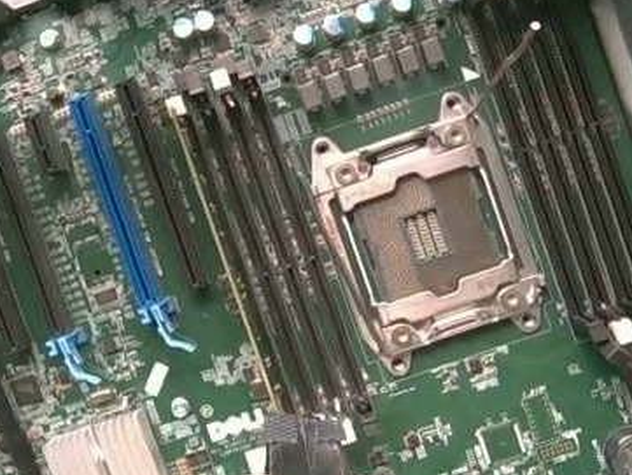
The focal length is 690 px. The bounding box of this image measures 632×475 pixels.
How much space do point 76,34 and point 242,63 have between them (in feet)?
0.252

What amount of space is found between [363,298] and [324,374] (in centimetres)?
3.5

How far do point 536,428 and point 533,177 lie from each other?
103mm

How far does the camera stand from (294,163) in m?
0.284

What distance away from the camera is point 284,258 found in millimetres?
282

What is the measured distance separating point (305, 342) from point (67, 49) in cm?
15.8

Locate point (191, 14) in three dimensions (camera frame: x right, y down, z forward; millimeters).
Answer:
(-52, -92, 281)

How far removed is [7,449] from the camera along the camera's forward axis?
0.283 metres

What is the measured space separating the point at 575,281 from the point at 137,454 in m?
0.191

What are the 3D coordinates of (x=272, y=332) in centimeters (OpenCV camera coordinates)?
(-1.8, 3.9, 28.6)

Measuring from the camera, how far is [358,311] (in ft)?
0.941

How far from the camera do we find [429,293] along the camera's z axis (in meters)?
0.283

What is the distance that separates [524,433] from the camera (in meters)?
0.292

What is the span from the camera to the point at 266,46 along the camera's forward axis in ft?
0.923

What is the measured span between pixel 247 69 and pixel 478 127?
9.6 cm

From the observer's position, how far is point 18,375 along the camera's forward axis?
0.948 ft

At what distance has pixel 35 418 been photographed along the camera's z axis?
0.290m

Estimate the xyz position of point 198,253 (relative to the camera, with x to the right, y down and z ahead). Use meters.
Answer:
(-0.049, 0.006, 0.286)
